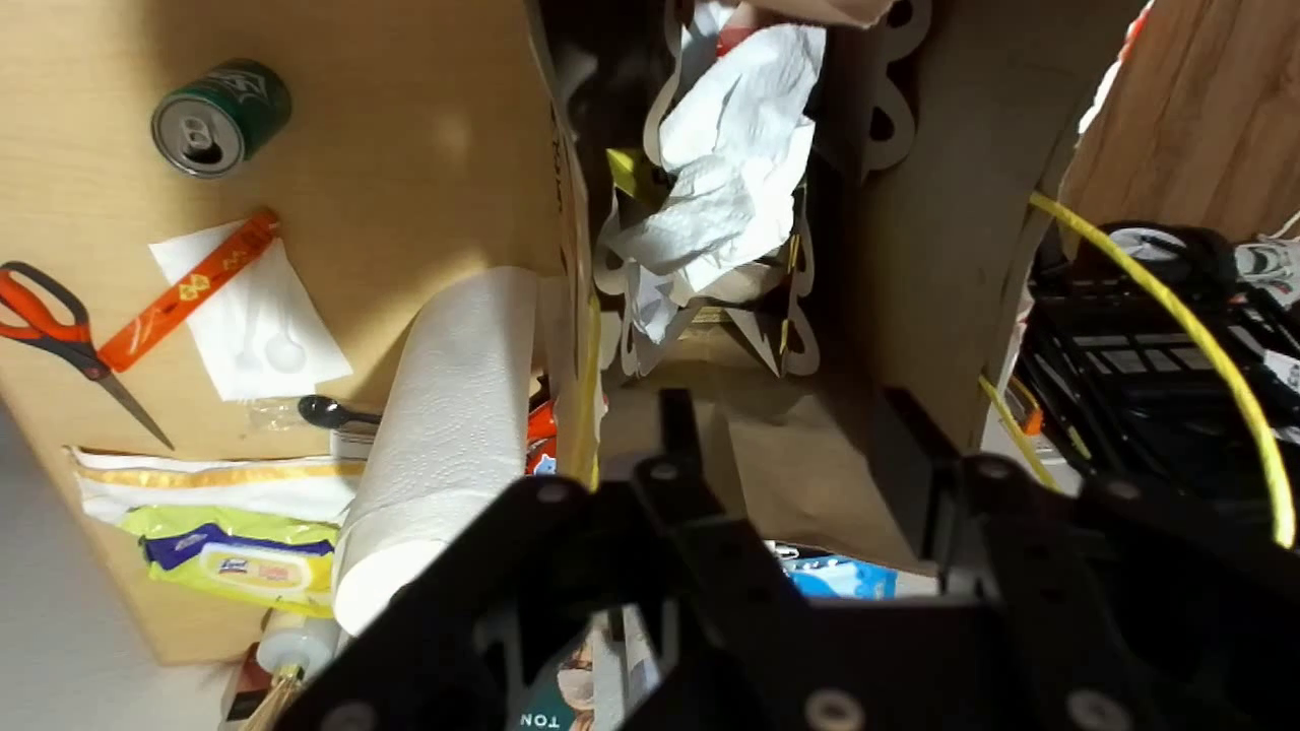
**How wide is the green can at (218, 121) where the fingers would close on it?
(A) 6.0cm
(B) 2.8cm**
A

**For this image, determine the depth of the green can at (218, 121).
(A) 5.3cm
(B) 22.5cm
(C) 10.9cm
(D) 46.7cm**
D

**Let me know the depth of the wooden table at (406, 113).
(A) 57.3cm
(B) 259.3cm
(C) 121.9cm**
A

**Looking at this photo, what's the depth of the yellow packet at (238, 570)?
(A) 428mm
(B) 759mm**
B

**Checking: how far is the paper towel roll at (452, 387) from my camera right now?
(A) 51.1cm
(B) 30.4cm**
A

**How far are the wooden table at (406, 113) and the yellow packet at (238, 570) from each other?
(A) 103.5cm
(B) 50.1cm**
B

